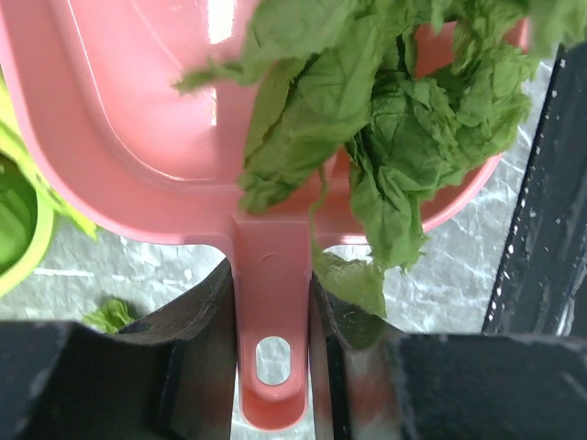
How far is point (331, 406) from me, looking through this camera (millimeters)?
60 mm.
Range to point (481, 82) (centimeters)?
9.5 cm.
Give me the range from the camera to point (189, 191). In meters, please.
0.135 m.
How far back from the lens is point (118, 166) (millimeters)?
128 mm.
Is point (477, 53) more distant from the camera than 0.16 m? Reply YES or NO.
NO.
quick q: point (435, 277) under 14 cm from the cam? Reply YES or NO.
NO.
